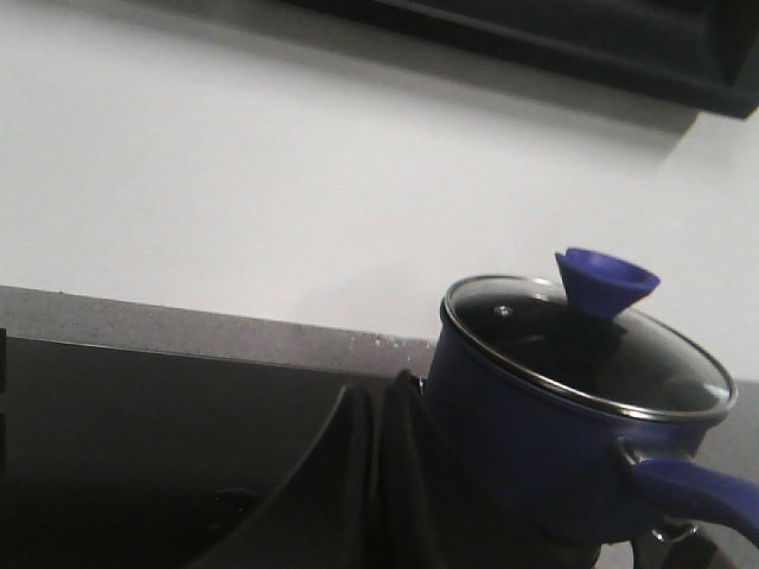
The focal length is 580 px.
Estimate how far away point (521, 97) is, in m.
0.567
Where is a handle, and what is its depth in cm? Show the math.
Pixel: (694, 491)
Endpoints: (689, 519), (707, 469)
Size in pixels = sqrt((707 - 689)^2 + (519 - 469)^2) = 53 px
Physical size: about 2.2 cm
Distance = focal length * physical size / size in pixels = 580 * 2.2 / 53 = 24.1 cm
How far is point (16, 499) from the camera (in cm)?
34.0
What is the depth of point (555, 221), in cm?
61.5
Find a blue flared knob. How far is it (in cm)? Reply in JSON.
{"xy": [605, 281], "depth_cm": 31.4}
